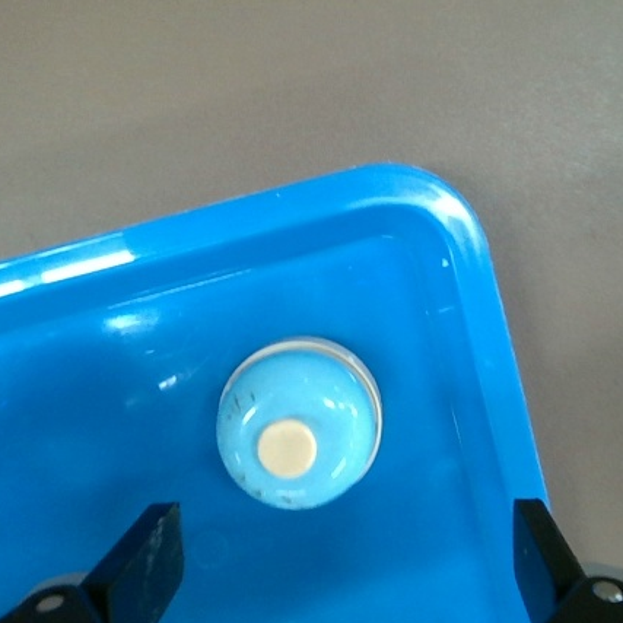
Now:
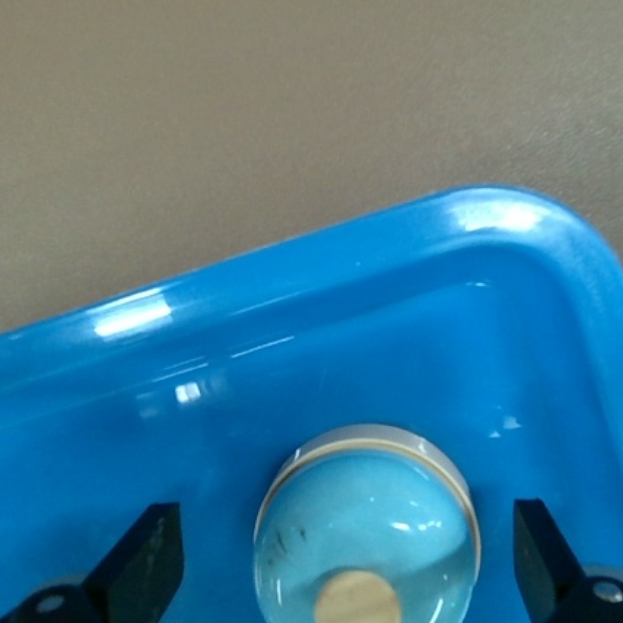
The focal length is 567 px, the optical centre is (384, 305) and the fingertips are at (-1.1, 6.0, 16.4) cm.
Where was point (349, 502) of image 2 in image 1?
[288, 381]
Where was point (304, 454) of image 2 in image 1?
[257, 353]
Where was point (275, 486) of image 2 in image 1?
[234, 375]
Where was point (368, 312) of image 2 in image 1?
[306, 255]
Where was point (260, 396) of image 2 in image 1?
[224, 313]
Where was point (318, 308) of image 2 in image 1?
[266, 247]
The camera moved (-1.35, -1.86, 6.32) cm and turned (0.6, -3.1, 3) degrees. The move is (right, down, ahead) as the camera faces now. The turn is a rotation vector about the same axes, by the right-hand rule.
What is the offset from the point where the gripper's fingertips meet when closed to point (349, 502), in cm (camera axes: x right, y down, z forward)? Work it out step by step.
Match in image 1: (288, 381)
Lens distortion: small
With the camera's turn undone = (288, 381) rotated by (-0.6, 3.1, -3) degrees = (323, 391)
Parallax in y = 391 - 502 = -111 px
Pixels from centre = 391 - 305 = 86 px
Depth = (focal length * move down - pixels from centre * move ahead) / parallax = (567 * (-1.86) - 86 * 6.32) / (-111) = (-1054.62 - 543.52) / (-111) = -1598.14 / (-111) = 14.4 cm
Right of the camera = (x - centre x) * depth / focal length = (349 - 384) * 14.4 / 567 = -0.9 cm
Down from the camera = (y - centre y) * depth / focal length = (502 - 305) * 14.4 / 567 = 5.0 cm
From the fingertips = (right, down, depth) - fingertips = (-0.9, 5.0, 14.4) - (-1.1, 6.0, 16.4) = (0.2, -1.0, -2.0) cm
Is that point where the fingertips would close? maybe
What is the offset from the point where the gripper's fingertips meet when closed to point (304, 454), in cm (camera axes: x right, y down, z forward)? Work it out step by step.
Match in image 1: (257, 353)
Lens distortion: small
With the camera's turn undone = (257, 353) rotated by (-0.6, 3.1, -3) degrees = (292, 364)
Parallax in y = 364 - 454 = -90 px
Pixels from centre = 364 - 305 = 59 px
Depth = (focal length * move down - pixels from centre * move ahead) / parallax = (567 * (-1.86) - 59 * 6.32) / (-90) = (-1054.62 - 372.88) / (-90) = -1427.5 / (-90) = 15.9 cm
Right of the camera = (x - centre x) * depth / focal length = (304 - 384) * 15.9 / 567 = -2.2 cm
Down from the camera = (y - centre y) * depth / focal length = (454 - 305) * 15.9 / 567 = 4.2 cm
From the fingertips = (right, down, depth) - fingertips = (-2.2, 4.2, 15.9) - (-1.1, 6.0, 16.4) = (-1.1, -1.8, -0.5) cm
Is that point where the fingertips would close? no
